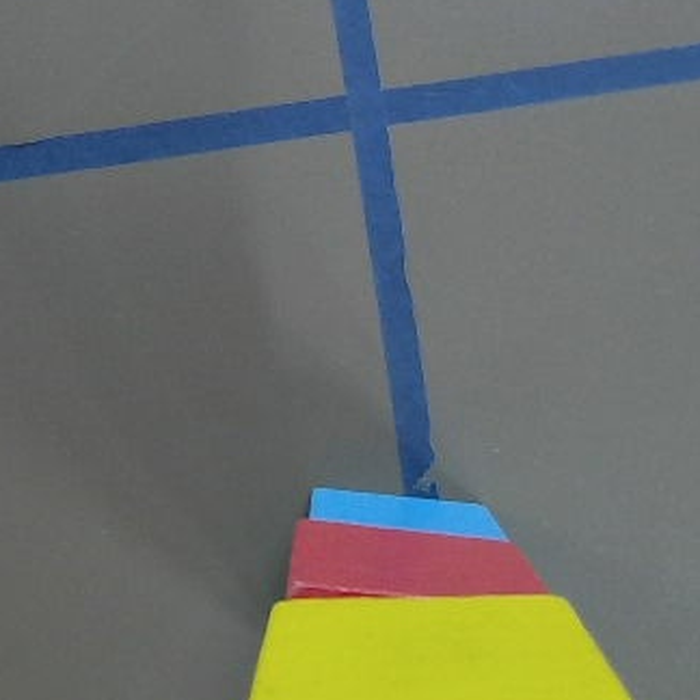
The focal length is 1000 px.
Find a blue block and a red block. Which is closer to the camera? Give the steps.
Blue block: at (396, 508), depth ≈ 26.5 cm
Red block: at (340, 558), depth ≈ 21.5 cm
Depths: 21.5 < 26.5
Closer: red block
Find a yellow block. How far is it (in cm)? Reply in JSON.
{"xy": [463, 698], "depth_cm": 13.9}
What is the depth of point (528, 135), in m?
0.280
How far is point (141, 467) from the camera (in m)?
0.278
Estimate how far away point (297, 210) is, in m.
0.278
